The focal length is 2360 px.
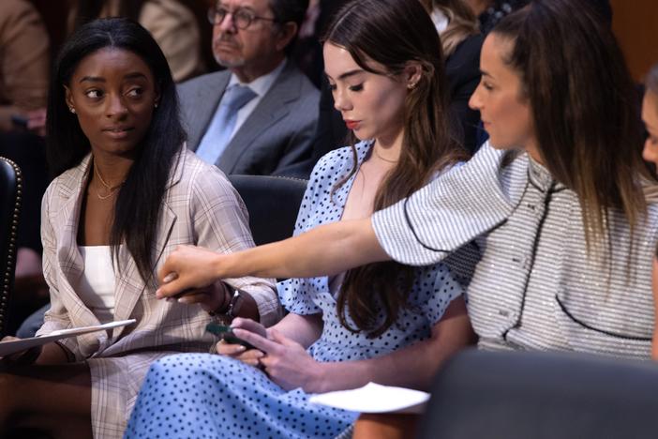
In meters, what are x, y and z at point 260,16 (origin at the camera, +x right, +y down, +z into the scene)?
(-0.22, -0.65, 7.58)

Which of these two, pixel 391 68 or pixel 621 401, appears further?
pixel 391 68

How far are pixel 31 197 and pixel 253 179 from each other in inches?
111

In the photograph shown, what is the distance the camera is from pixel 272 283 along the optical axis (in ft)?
15.7

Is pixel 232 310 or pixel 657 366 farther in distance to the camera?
pixel 232 310

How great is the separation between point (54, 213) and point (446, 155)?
39.6 inches

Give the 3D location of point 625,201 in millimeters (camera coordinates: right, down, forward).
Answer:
(454, -28, 3605)

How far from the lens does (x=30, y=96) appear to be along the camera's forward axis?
8891 millimetres

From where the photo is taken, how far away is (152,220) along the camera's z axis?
468 cm

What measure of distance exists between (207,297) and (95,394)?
0.32 metres

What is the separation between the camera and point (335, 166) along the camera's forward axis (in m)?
4.71

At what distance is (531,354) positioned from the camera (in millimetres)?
2488

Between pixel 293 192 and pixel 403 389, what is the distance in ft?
5.73

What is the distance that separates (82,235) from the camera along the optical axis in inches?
192

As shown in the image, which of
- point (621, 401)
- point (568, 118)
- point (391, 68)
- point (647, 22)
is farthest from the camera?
point (647, 22)

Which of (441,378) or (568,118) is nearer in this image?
(441,378)

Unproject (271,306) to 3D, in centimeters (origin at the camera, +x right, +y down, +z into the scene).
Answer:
(-11, 17, 466)

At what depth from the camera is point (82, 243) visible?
16.0ft

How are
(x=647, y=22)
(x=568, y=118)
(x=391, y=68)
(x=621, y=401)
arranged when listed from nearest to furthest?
(x=621, y=401) → (x=568, y=118) → (x=391, y=68) → (x=647, y=22)

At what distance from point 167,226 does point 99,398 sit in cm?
45

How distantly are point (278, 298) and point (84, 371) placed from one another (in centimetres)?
51

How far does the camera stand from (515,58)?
12.2 feet

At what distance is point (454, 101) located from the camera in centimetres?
590
